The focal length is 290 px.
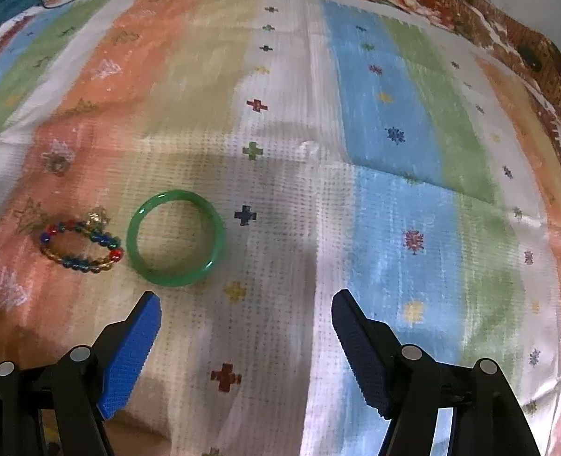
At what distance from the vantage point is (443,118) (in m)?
0.298

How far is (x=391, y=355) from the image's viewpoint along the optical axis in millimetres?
77

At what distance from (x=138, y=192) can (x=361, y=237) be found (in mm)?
177

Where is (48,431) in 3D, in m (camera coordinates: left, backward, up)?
(0.162, -0.114, -0.151)

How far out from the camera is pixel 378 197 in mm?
228

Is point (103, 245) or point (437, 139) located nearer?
point (103, 245)

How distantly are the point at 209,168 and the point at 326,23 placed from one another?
315mm

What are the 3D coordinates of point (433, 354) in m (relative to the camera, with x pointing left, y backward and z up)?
(-0.125, -0.190, -0.099)

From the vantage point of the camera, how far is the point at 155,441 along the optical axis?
0.447 feet

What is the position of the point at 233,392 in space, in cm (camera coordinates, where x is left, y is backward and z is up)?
(2.8, -16.0, -10.5)

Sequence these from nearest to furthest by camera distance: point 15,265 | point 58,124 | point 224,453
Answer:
point 224,453
point 15,265
point 58,124

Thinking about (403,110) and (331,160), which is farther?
(403,110)

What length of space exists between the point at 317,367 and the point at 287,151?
167mm

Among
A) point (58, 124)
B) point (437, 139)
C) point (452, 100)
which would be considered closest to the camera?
point (58, 124)

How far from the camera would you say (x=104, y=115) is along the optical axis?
0.748 ft

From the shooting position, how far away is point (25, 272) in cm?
16.0

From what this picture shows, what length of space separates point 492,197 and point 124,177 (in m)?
0.378

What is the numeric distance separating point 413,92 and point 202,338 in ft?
1.168

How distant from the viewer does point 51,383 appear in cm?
5.4

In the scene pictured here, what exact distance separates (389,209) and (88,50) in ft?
1.356

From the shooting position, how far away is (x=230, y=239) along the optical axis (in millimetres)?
202

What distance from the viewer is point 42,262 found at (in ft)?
0.552
